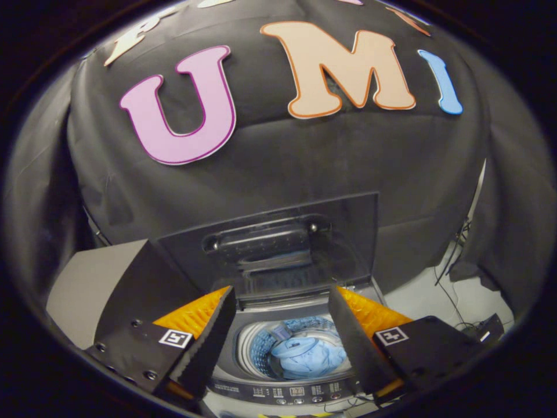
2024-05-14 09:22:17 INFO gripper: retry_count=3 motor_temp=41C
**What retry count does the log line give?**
3 retries

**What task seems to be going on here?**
Loading or unloading laundry

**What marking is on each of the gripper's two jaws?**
A black and white square tag

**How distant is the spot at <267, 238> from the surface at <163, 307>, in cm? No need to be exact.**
24 centimetres

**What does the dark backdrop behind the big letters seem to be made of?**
It seems to be made of black fabric.

